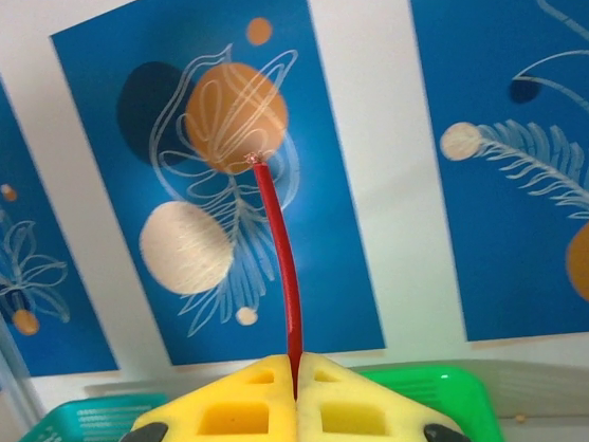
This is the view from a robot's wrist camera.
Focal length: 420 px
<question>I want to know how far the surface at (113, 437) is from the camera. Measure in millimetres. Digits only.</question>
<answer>778</answer>
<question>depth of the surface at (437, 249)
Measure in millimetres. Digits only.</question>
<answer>610</answer>
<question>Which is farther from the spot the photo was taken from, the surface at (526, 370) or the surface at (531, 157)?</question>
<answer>surface at (526, 370)</answer>
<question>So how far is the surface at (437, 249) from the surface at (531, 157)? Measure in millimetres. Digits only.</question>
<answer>173</answer>
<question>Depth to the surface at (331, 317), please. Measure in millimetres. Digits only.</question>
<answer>685</answer>
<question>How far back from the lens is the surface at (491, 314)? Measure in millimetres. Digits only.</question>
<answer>619</answer>
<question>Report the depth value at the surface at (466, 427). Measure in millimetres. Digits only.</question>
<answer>604</answer>
